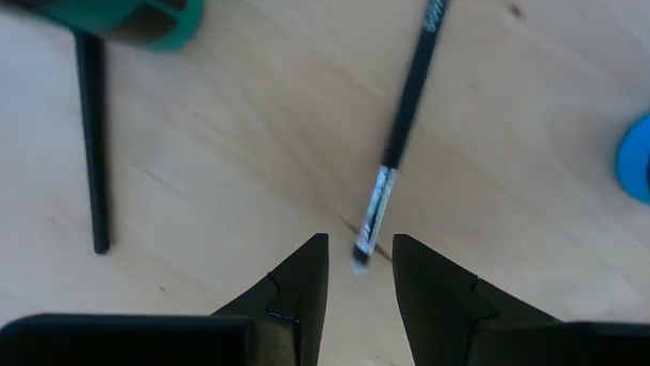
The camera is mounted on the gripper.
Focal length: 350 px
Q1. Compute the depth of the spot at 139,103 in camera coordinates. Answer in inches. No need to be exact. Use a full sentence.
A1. The spot at 139,103 lies at roughly 5 in from the camera.

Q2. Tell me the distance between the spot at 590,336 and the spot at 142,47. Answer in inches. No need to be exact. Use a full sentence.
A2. Measured point to point, the spot at 590,336 and the spot at 142,47 are 5 in apart.

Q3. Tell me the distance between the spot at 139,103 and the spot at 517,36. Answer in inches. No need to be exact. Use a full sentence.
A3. The vector from the spot at 139,103 to the spot at 517,36 has a length of 5 in.

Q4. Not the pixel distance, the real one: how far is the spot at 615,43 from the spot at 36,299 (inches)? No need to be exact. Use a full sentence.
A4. The actual distance between the spot at 615,43 and the spot at 36,299 is close to 9 in.

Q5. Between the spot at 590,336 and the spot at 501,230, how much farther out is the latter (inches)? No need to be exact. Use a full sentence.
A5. The offset in depth of the spot at 501,230 relative to the spot at 590,336 is 3 in.

